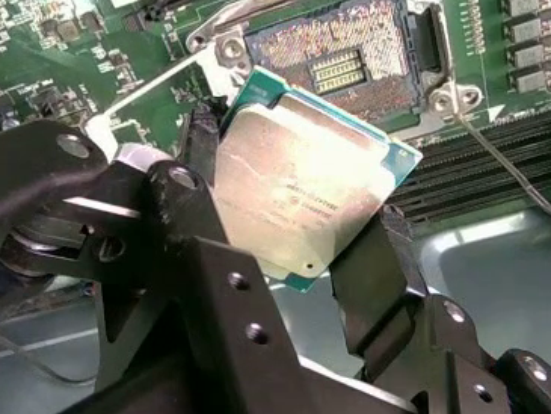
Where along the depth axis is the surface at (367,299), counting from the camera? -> 137 mm or so.
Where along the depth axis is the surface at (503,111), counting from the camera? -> 246 mm or so.
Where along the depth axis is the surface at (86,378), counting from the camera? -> 274 mm or so.
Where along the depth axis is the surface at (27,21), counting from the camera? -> 221 mm or so.
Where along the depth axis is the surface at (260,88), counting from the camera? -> 141 mm or so.
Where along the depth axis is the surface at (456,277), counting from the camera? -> 261 mm or so.
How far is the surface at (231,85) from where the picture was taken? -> That's 228 mm.
